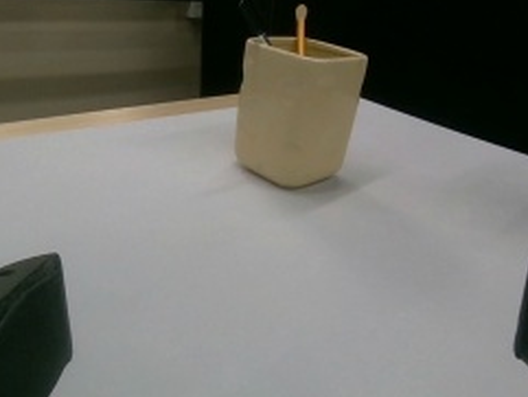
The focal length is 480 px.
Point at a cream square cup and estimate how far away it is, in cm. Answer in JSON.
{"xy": [301, 91], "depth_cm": 36.6}
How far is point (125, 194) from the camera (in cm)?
37.0
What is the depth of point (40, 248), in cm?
29.4
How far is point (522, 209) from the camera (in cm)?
44.1
